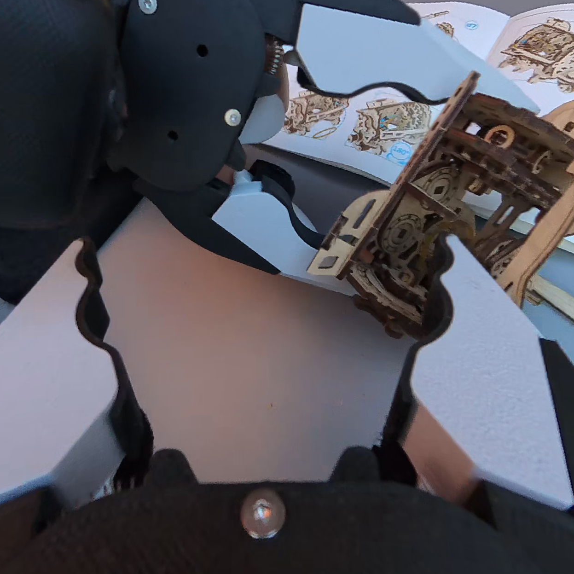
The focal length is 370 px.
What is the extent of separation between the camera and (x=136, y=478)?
207 millimetres

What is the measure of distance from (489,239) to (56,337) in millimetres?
136

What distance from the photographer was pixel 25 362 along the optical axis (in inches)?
3.00

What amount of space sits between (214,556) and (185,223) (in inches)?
4.89

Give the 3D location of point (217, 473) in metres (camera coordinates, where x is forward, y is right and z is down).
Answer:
(0.199, -0.038, 0.094)

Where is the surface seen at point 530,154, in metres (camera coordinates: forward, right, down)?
(0.122, 0.079, -0.044)

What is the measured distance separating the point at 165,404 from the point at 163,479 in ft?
0.57

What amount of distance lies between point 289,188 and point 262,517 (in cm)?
15.0

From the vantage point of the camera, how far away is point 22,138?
0.179 feet

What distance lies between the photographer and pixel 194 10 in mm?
109

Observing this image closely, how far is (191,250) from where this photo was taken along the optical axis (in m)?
0.25

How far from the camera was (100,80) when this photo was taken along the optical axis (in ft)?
0.18

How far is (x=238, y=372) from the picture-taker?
0.698 ft

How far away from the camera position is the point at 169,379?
8.82 inches

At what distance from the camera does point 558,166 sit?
123 mm

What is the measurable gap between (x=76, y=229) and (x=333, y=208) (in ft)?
0.62

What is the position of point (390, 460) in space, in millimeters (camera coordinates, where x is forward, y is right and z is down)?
(178, 45, 77)
